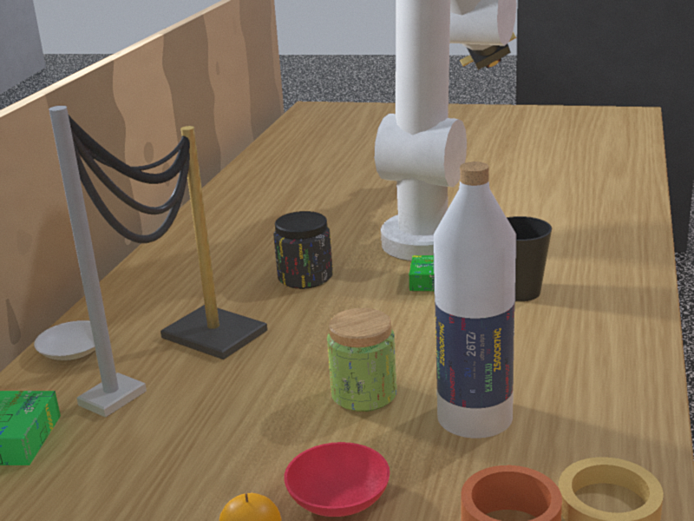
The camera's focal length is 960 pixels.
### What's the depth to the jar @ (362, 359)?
About 1.117 metres

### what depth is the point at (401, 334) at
About 1.319 metres

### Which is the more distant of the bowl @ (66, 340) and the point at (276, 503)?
The bowl @ (66, 340)

